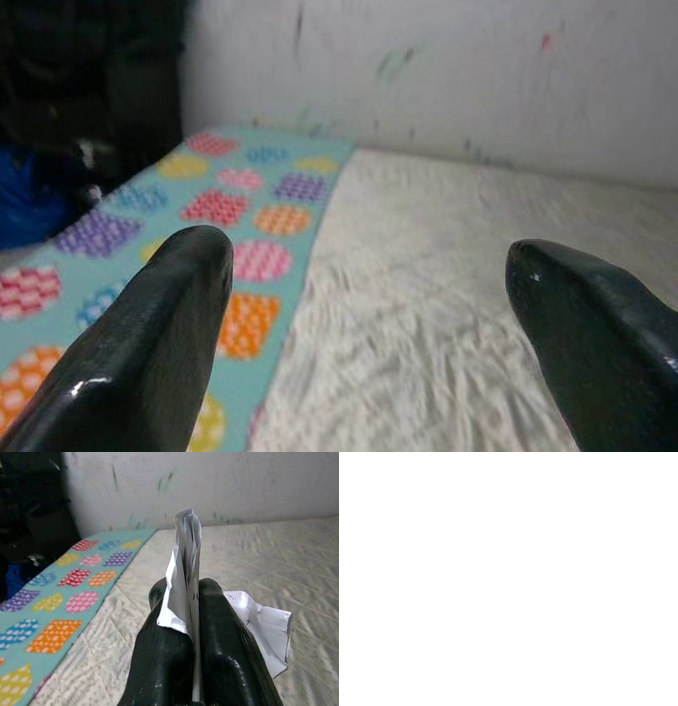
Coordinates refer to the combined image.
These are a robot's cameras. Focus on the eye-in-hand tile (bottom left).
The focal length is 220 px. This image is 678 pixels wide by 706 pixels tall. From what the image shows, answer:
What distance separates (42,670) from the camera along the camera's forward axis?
593mm

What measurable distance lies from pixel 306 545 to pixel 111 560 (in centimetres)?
88.6

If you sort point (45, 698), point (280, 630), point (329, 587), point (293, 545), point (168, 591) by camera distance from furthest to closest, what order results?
point (293, 545) > point (329, 587) > point (45, 698) > point (280, 630) > point (168, 591)

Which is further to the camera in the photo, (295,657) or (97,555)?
(97,555)

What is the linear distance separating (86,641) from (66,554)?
74.8 centimetres

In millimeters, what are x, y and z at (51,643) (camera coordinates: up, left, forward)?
(-206, 367, 678)

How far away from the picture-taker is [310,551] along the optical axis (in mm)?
860

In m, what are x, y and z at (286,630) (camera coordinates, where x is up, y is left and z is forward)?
(-0.027, -0.059, 0.109)

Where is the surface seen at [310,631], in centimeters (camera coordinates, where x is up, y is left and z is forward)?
(-13.6, -35.7, 54.2)

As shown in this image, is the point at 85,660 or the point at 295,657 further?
the point at 85,660

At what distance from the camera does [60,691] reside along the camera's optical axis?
52.9 cm

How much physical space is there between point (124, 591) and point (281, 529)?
81.9 centimetres

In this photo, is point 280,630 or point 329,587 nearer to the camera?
point 280,630

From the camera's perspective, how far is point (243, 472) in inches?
43.99

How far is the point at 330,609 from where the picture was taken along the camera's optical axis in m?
0.591

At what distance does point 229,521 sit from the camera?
4.145 ft

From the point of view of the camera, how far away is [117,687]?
507mm

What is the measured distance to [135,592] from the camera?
2.734ft

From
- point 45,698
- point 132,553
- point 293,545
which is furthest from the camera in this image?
point 132,553

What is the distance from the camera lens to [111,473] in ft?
4.251

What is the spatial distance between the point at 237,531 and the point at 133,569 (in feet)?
1.905

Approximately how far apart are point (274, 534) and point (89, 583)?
88.6 cm

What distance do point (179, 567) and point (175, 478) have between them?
50.10 inches
